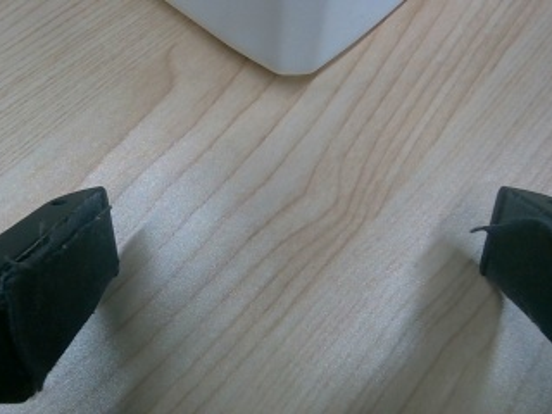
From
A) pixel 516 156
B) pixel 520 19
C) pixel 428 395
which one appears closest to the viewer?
pixel 428 395

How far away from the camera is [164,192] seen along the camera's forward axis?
0.360 ft

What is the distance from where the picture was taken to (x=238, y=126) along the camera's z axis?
11.9 centimetres

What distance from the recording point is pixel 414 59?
131mm

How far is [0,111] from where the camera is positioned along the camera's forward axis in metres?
0.121

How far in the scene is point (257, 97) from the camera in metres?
0.124

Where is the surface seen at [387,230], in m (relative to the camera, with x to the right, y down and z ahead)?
(0.031, 0.007, 0.106)

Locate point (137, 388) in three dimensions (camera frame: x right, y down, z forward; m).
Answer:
(-0.033, 0.044, 0.089)

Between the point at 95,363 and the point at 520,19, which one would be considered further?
the point at 520,19

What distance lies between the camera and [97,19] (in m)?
0.137

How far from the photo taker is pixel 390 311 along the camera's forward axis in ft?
0.320

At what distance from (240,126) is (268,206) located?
1.14 inches

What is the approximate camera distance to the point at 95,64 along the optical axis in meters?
0.129

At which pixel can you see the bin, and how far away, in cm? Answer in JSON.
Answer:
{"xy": [285, 35], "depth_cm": 11.3}

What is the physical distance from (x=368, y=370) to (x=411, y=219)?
0.043 meters

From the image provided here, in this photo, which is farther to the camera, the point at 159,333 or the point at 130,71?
the point at 130,71

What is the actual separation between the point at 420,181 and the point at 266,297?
0.057 m

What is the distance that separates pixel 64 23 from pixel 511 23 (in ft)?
0.542
